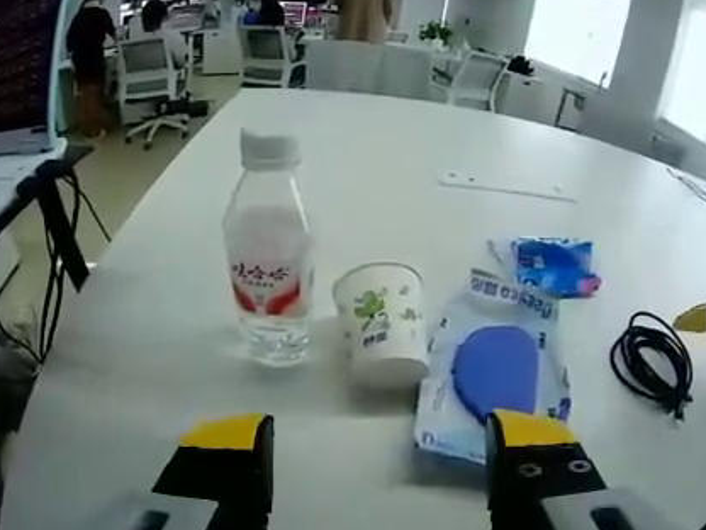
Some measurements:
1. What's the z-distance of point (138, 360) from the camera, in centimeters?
Roughly 25 cm.
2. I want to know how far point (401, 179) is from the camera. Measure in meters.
Roughly 0.54 m.
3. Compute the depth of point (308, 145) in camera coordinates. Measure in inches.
Roughly 24 in.
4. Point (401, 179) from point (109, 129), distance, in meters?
Roughly 3.42 m.
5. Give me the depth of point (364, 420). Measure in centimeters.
Roughly 24 cm.
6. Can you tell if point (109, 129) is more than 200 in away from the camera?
No.
